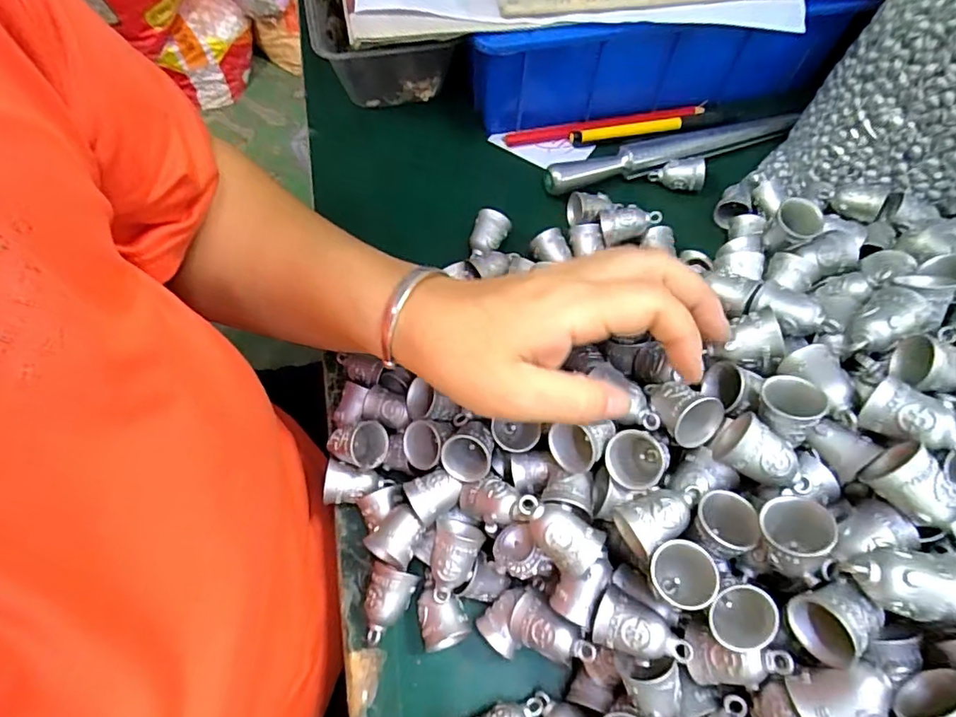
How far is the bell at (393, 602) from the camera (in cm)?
27.3
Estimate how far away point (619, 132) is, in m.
0.416
